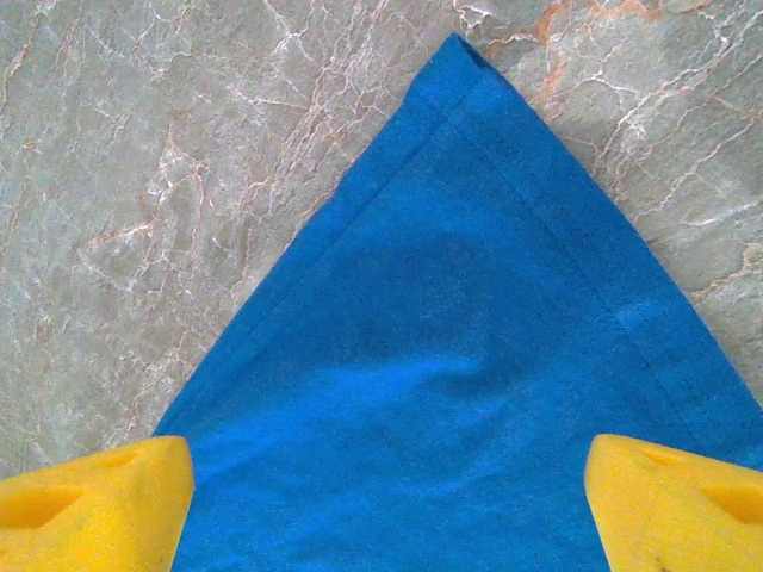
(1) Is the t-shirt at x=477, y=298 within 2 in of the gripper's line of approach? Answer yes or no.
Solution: yes
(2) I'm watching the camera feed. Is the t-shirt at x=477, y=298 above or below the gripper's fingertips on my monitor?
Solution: above
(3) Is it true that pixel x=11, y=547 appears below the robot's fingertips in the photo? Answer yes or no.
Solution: yes
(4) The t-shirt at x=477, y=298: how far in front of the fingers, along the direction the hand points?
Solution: about 2.5 in
